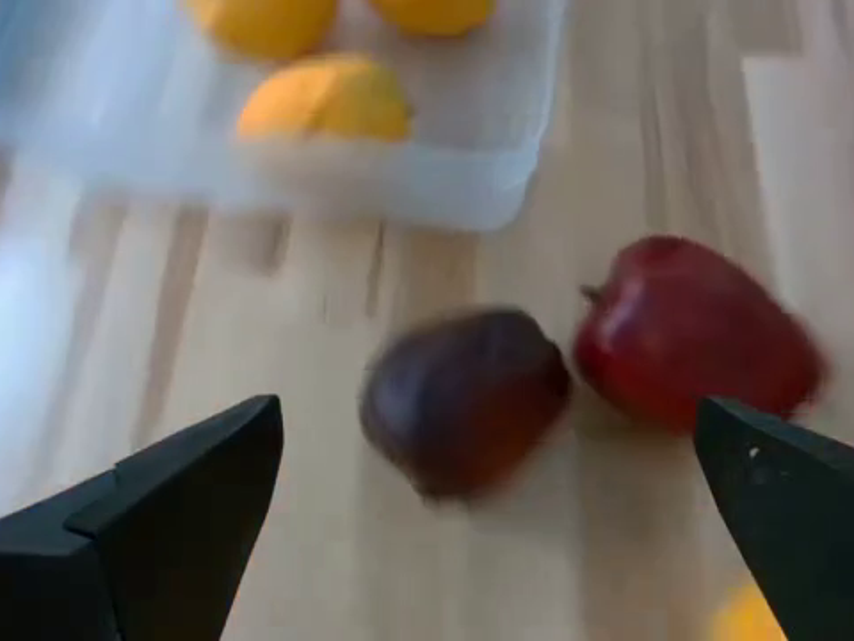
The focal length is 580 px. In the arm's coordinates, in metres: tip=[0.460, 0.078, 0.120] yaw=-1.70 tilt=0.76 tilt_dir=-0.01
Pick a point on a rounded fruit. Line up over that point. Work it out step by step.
Rounded fruit: at (463, 401)
Going straight down, the gripper lands at: (510, 501)
Gap right in the picture ≈ -0.013 m
Gap up in the picture ≈ 0.025 m
Picture right, in the arm's axes = (cos(yaw), sin(yaw)) = (cos(-1.70), sin(-1.70)) = (-0.129, -0.992)
Picture up, in the arm's axes = (-sin(yaw), cos(yaw)) = (0.992, -0.129)
Move = gap right × picture right + gap up × picture up = -0.013 × (-0.129, -0.992) + 0.025 × (0.992, -0.129) = (0.026, 0.010) m
Target = tip + move = (0.460, 0.078) + (0.026, 0.010) = (0.486, 0.088) m
Distance to move = √(0.026² + 0.010²) = 0.028 m
Lined up before the move (within 0.02 m)? 0.028 ≥ 0.02, so no
